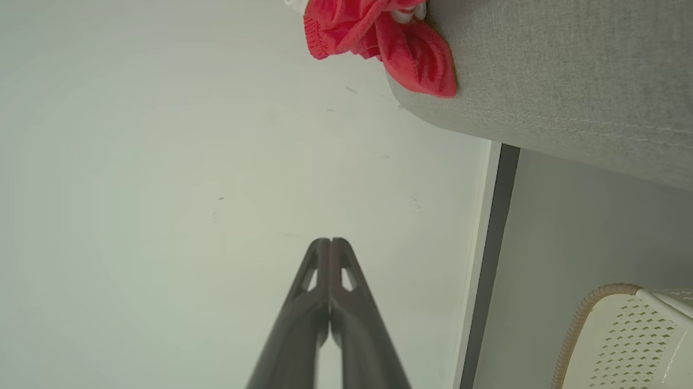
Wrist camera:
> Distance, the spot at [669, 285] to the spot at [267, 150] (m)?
0.630 m
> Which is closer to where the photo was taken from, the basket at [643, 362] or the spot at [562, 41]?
The spot at [562, 41]
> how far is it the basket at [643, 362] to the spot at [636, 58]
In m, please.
0.472 m
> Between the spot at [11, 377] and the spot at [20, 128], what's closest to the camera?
The spot at [20, 128]
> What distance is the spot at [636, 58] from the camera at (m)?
0.131 m
